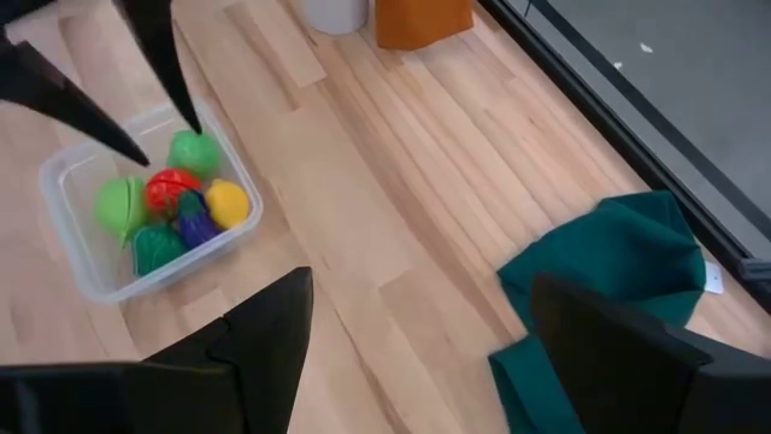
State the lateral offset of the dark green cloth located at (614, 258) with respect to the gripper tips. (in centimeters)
Right by 22.8 centimeters.
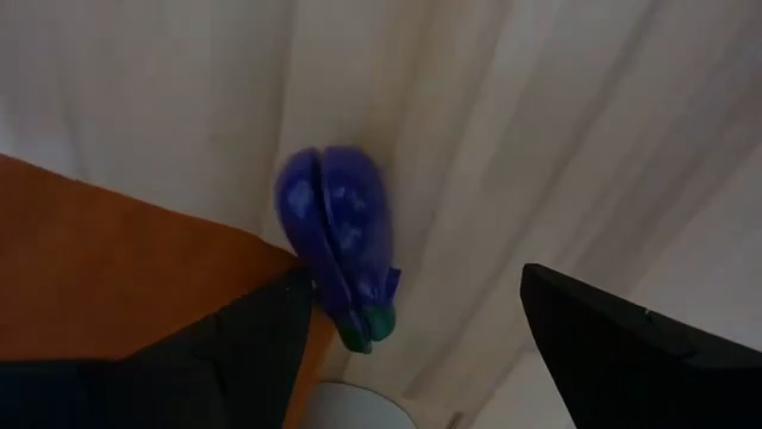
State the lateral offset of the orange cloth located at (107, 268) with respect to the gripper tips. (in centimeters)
Left by 7.8 centimeters.
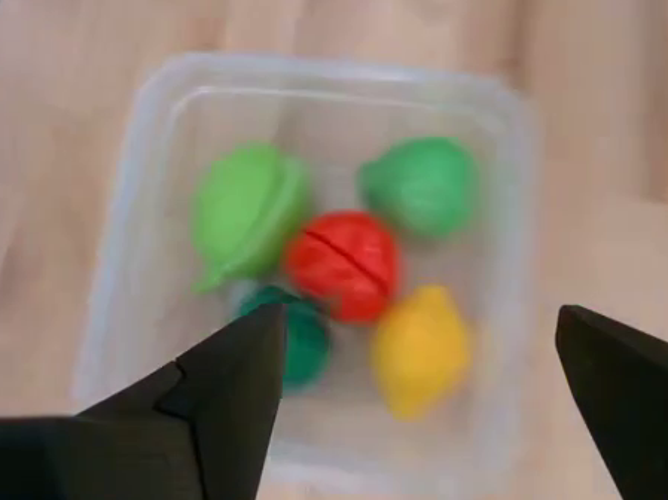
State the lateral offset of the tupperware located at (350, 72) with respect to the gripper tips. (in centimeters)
Left by 2.2 centimeters.
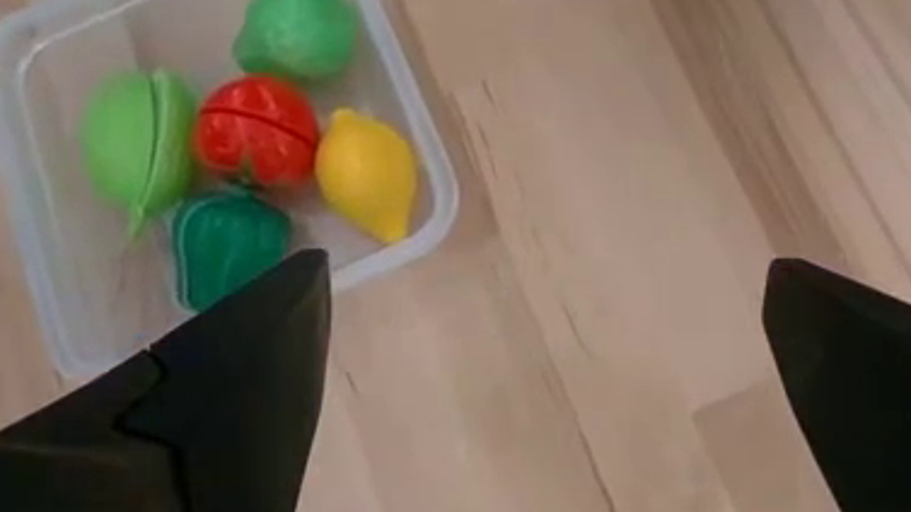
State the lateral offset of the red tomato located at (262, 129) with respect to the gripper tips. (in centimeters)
Left by 9.8 centimeters.
